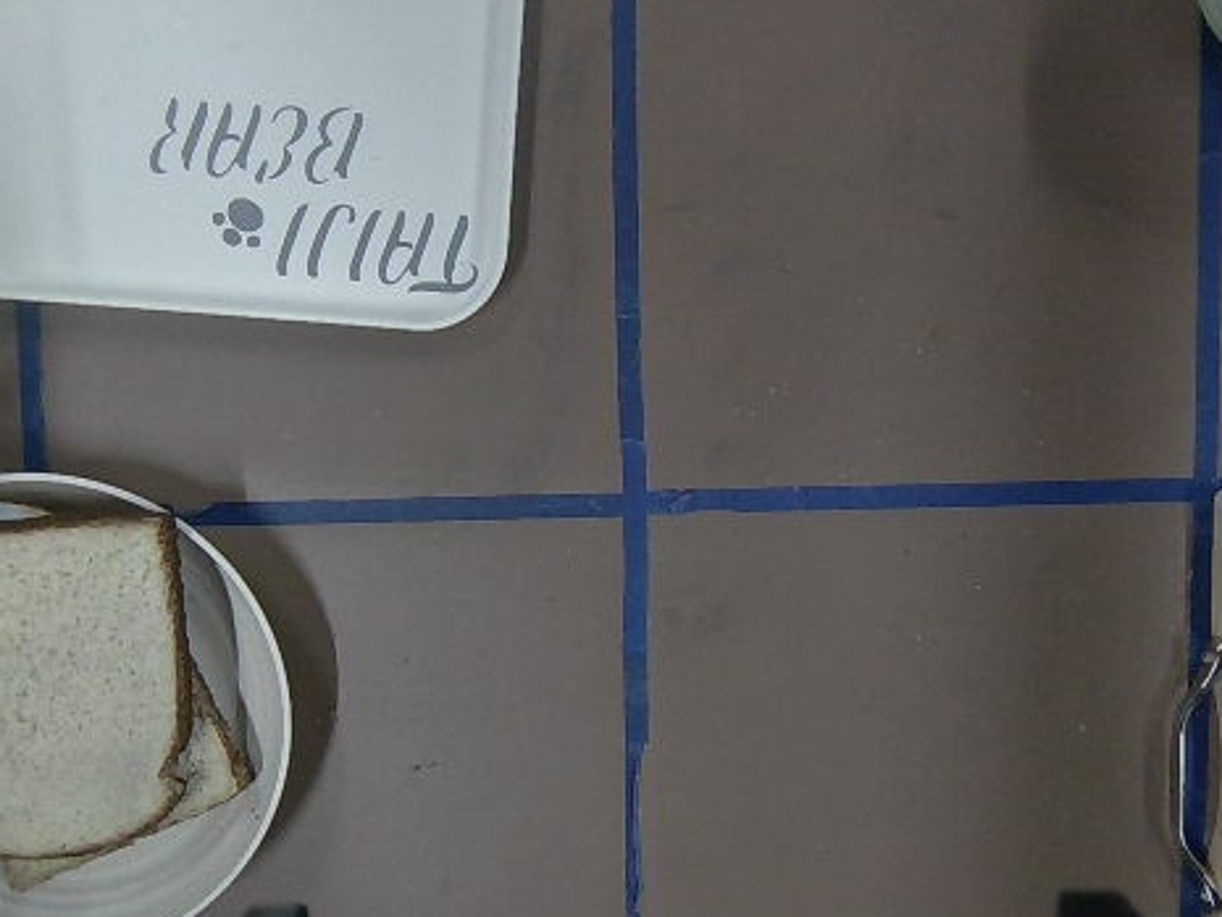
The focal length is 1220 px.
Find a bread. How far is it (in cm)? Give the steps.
Location: (40, 645)
Opposite edges: (16, 522), (51, 857)
Size in pixels = √((51 − 16)² + (857 − 522)²) = 337 px
True size ≈ 13.6 cm
Depth = focal length × true size / size in pixels = 1220 × 13.6 / 337 = 49.2 cm
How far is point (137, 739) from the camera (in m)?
0.479
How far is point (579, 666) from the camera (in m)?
0.511
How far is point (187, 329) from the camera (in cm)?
49.6
